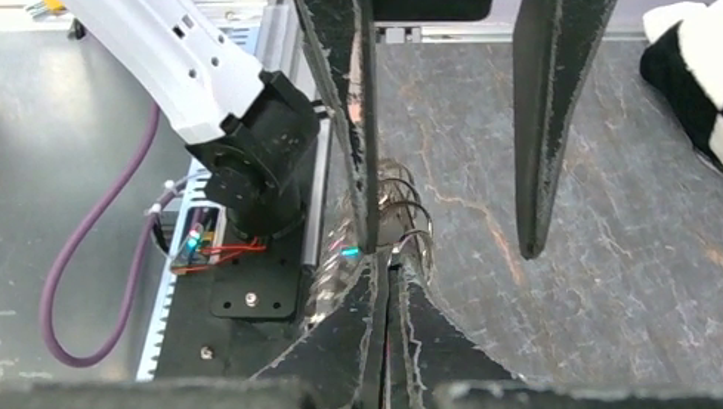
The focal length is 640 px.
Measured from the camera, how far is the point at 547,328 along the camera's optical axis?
1.618 ft

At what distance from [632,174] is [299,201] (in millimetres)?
300

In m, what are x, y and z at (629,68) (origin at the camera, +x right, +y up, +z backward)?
(0.277, 0.141, -0.643)

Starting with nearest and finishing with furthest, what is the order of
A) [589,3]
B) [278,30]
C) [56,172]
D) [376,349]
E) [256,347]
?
1. [376,349]
2. [589,3]
3. [256,347]
4. [56,172]
5. [278,30]

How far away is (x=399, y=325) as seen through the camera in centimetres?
10.1

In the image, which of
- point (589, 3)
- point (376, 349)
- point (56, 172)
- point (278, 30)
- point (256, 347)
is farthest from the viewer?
point (278, 30)

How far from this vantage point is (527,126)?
16.7 centimetres

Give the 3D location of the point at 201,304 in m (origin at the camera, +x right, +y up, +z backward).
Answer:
(-0.127, -0.081, -0.523)

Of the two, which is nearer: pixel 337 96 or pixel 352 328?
pixel 352 328

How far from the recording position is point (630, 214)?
1.786ft

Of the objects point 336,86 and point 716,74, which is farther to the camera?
point 716,74

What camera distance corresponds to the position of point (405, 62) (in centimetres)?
67.2

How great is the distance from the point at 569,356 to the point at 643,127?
9.88 inches

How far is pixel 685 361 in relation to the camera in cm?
46.9

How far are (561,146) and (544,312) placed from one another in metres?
0.370

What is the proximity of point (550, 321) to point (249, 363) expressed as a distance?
236mm

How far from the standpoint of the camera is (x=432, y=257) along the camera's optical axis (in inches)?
21.06

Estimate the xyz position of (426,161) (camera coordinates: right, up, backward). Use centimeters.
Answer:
(6.2, 4.0, -59.4)

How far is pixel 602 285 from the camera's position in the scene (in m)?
0.510

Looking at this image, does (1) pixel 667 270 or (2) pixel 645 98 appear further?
(2) pixel 645 98

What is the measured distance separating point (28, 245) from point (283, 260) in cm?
22.8

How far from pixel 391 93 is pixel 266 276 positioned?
0.773 ft

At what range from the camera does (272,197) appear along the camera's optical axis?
47.5 cm
